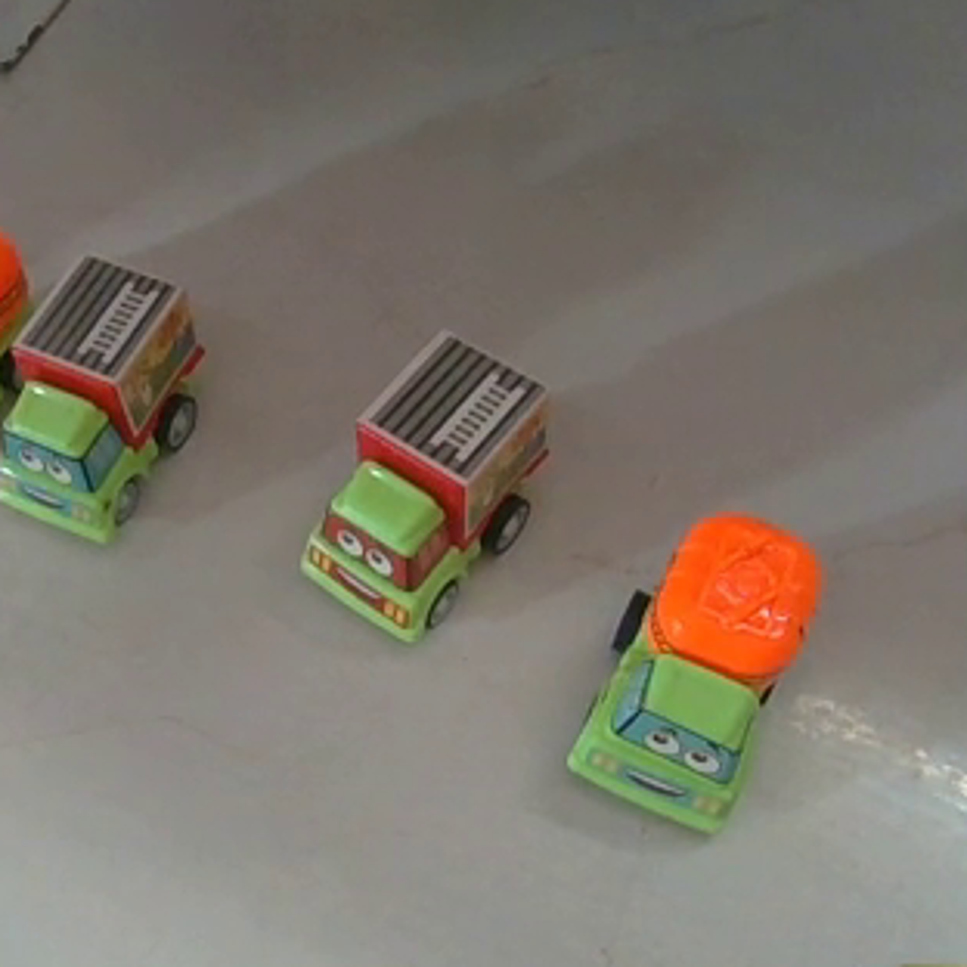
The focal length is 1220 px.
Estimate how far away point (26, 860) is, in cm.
23.3
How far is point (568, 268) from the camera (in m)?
0.294
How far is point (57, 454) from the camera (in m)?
0.248
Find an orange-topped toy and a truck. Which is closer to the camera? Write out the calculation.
Orange-topped toy: at (708, 646), depth ≈ 20.7 cm
Truck: at (454, 438), depth ≈ 22.8 cm
Comparison: 20.7 < 22.8
Closer to the camera: orange-topped toy
